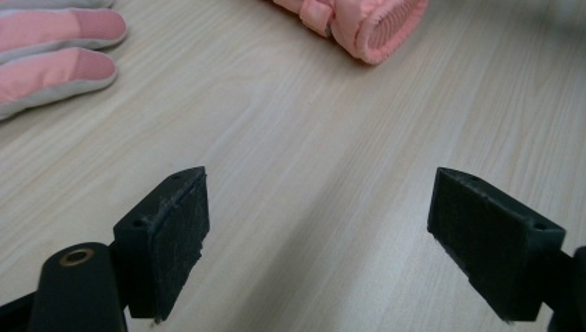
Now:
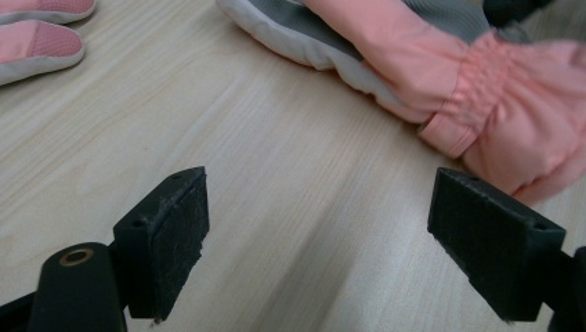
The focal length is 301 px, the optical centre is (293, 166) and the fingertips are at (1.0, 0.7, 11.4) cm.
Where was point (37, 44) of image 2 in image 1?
[78, 69]
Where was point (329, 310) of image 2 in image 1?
[333, 317]
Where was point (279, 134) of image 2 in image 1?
[291, 155]
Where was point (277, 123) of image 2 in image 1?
[288, 145]
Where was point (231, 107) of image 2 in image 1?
[248, 128]
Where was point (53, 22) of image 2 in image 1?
[90, 49]
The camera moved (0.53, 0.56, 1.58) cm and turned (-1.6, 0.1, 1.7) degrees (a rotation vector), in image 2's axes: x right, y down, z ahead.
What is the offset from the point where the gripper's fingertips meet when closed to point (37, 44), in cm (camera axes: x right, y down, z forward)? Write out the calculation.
Same point in image 1: (78, 69)
Lens distortion: small
Corrected for the turn = (78, 69) rotated by (1.6, -0.1, -1.7) degrees = (72, 66)
Parallax in x = 72 - 37 = 35 px
Pixels from centre = 72 - 293 = -221 px
Depth = (focal length * move right - pixels from centre * move ahead) / parallax = (301 * 0.53 - (-221) * 1.58) / 35 = (159.53 - (-349.18)) / 35 = 508.71 / 35 = 14.5 cm
Right of the camera = (x - centre x) * depth / focal length = (37 - 293) * 14.5 / 301 = -12.3 cm
Down from the camera = (y - centre y) * depth / focal length = (44 - 166) * 14.5 / 301 = -5.9 cm
Offset = (right, down, depth) - fingertips = (-12.3, -5.9, 14.5) - (1.0, 0.7, 11.4) = (-13.3, -6.6, 3.1) cm
Is that point where the fingertips would close? no
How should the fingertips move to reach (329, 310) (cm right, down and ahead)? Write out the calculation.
Same point in image 1: (333, 317)
Lens distortion: small
Corrected for the turn = (333, 317) rotated by (1.6, -0.1, -1.7) degrees = (336, 305)
Parallax in x = 336 - 329 = 7 px, too small to triangulate
Estimated depth ≈ 12.7 cm
Right of the camera = (x - centre x) * depth / focal length = (329 - 293) * 12.7 / 301 = 1.5 cm
Down from the camera = (y - centre y) * depth / focal length = (310 - 166) * 12.7 / 301 = 6.1 cm
Offset = (right, down, depth) - fingertips = (1.5, 6.1, 12.7) - (1.0, 0.7, 11.4) = (0.5, 5.4, 1.3) cm
Is that point where the fingertips would close? no
